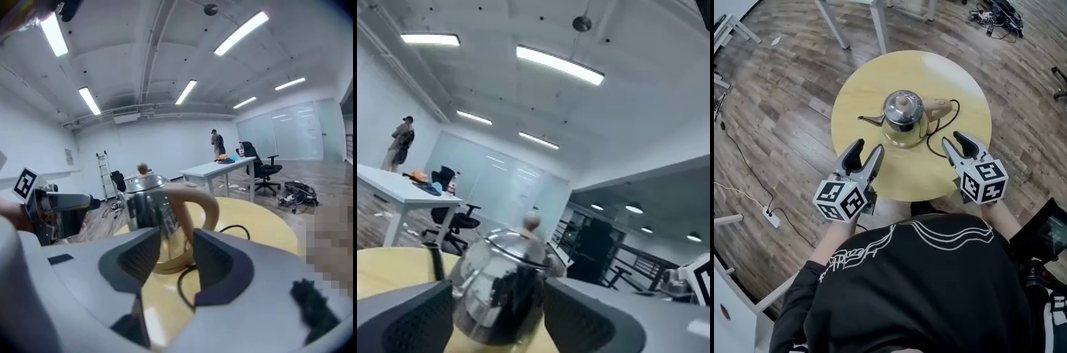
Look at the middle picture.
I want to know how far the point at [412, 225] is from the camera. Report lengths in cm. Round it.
213 cm
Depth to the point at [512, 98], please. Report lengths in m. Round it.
5.10 m
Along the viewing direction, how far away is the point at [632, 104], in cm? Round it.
334 cm
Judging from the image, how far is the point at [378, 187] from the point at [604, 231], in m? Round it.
2.25 m
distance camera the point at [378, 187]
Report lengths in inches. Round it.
27 in
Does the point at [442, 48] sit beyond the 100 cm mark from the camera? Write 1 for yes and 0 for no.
1
